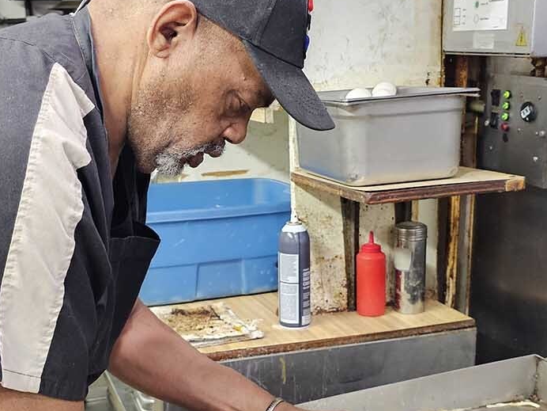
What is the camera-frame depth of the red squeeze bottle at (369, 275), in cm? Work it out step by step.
Opposite edges: (371, 232), (370, 316)
Actual size across the view ≈ 23.8 cm
Size in pixels = √((371 − 370)² + (316 − 232)²) = 84 px
Focal length ≈ 790 px
Distance = focal length × actual size / size in pixels = 790 × 23.8 / 84 = 223.8 cm
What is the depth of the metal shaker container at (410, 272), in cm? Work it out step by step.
Opposite edges: (410, 220), (407, 314)
Actual size across the view ≈ 26.1 cm
Size in pixels = √((410 − 407)² + (314 − 220)²) = 94 px
Distance = focal length × actual size / size in pixels = 790 × 26.1 / 94 = 219.4 cm
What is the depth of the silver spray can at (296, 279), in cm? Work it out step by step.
Opposite edges: (292, 217), (295, 328)
Actual size across the view ≈ 30.1 cm
Size in pixels = √((295 − 292)² + (328 − 217)²) = 111 px
Distance = focal length × actual size / size in pixels = 790 × 30.1 / 111 = 214.2 cm
